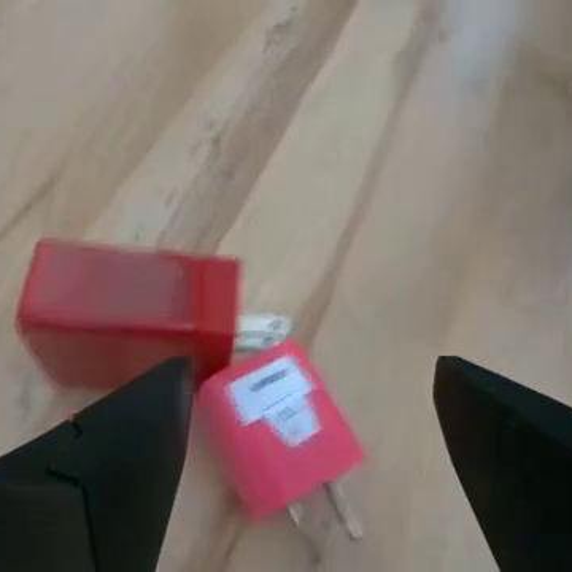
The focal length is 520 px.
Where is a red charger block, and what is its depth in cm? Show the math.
Position in the image: (124, 309)
Opposite edges: (17, 308), (234, 330)
Apparent span = √((234 − 17)² + (330 − 308)²) = 218 px
Actual span ≈ 5.3 cm
Distance from the camera = focal length × actual span / apparent span = 520 × 5.3 / 218 = 12.6 cm
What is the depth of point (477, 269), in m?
0.212
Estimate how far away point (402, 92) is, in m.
0.262
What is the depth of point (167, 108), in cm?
22.9
